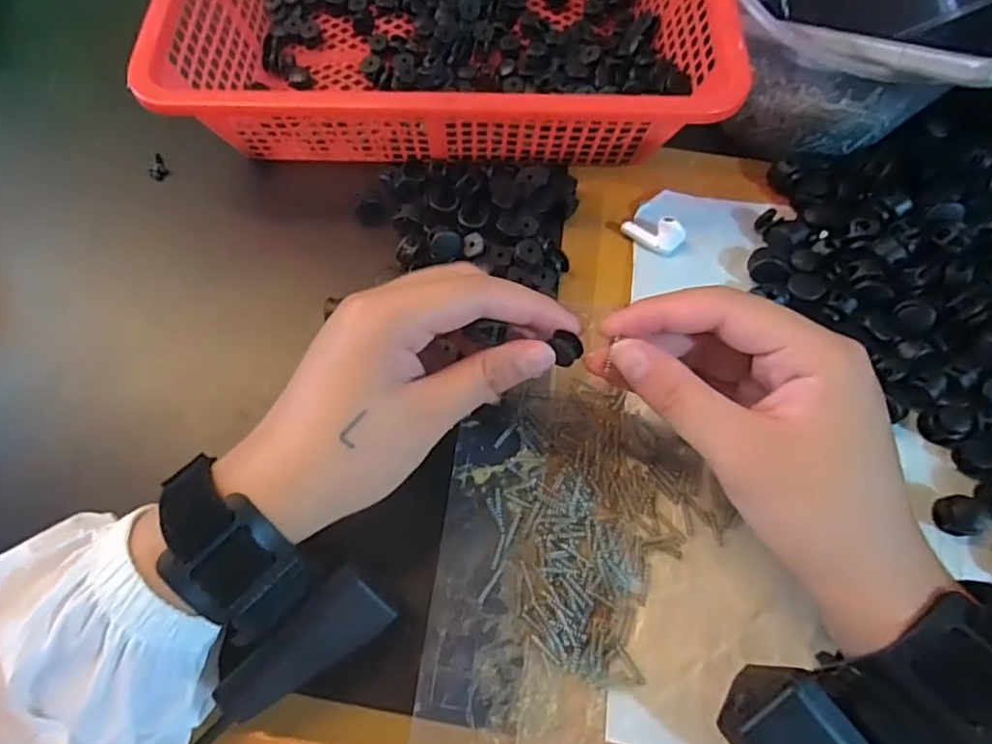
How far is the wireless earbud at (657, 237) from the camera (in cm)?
32.0
